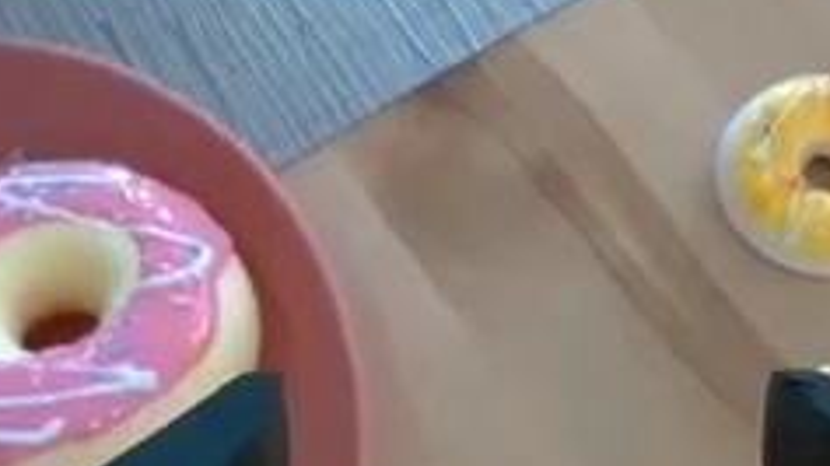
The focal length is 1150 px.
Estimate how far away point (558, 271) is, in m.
0.277
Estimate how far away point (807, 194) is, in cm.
26.1
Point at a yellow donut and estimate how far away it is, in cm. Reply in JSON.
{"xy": [817, 124], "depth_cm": 26.9}
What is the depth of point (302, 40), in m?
0.298
